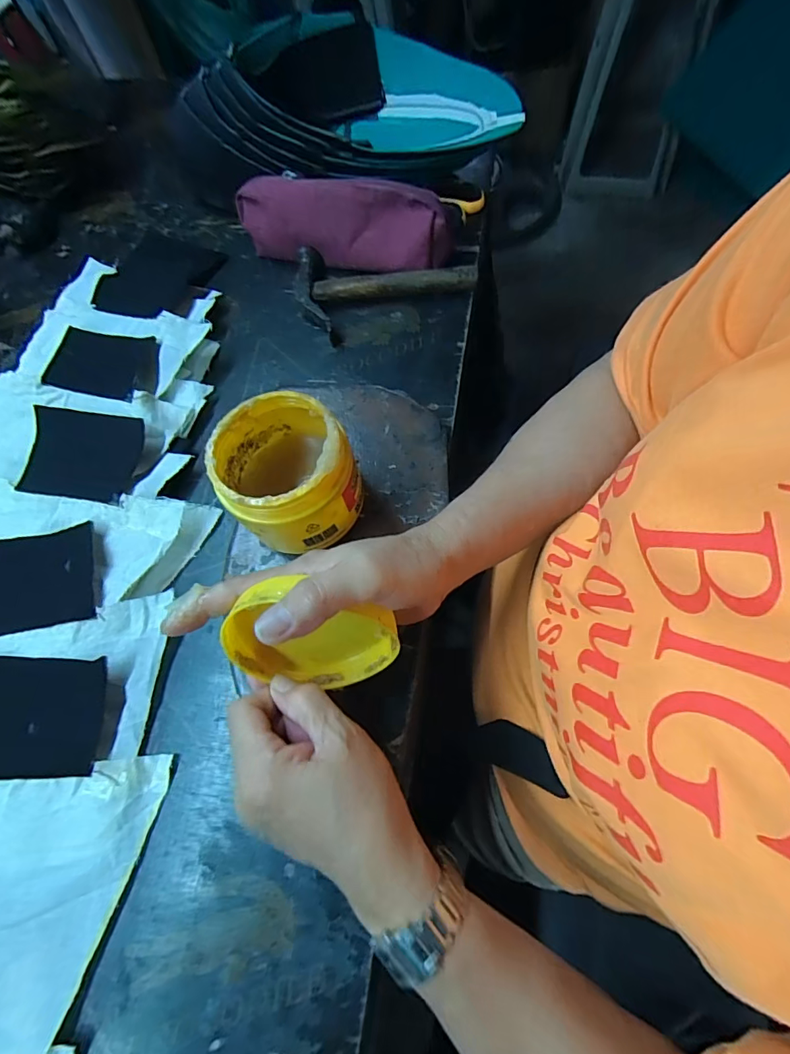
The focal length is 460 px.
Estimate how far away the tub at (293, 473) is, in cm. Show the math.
Opposite edges: (284, 390), (284, 554)
Real size ≈ 12.0 cm
Apparent size = 554 − 390 = 164 px
Distance from the camera = focal length × real size / apparent size = 460 × 12.0 / 164 = 33.7 cm
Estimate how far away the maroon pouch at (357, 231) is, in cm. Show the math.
Opposite edges: (241, 222), (453, 228)
Real size ≈ 21.7 cm
Apparent size = √((453 − 241)² + (228 − 222)²) = 212 px
Distance from the camera = focal length × real size / apparent size = 460 × 21.7 / 212 = 47.1 cm
